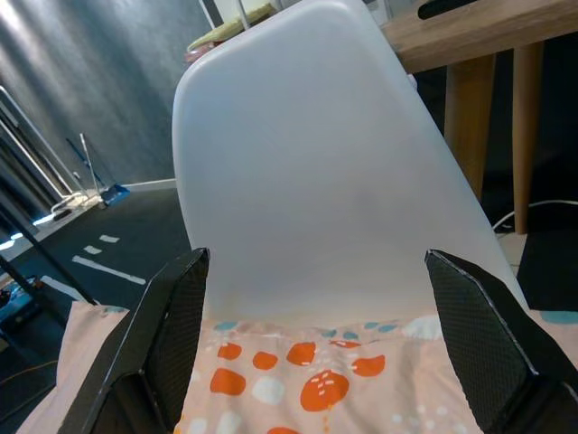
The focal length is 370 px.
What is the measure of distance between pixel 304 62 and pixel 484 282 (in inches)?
13.09

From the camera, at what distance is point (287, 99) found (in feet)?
1.295

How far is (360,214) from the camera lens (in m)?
0.434

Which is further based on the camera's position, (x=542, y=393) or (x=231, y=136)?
(x=231, y=136)

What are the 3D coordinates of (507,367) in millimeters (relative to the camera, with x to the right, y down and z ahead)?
(43, 30, 72)

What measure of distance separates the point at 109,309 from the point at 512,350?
60.6cm

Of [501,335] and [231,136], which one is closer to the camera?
[501,335]

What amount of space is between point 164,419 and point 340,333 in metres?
0.382

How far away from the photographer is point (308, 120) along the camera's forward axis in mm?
398

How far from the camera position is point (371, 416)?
298 mm

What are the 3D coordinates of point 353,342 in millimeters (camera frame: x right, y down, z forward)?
(69, 139, 399)

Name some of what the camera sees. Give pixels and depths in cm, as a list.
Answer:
- pillow (316, 388): 34.3 cm

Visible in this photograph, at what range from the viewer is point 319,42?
0.358m

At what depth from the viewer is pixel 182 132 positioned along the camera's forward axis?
1.465 feet

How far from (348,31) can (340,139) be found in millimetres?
107

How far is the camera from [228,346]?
1.403ft

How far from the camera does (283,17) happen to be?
0.365 m
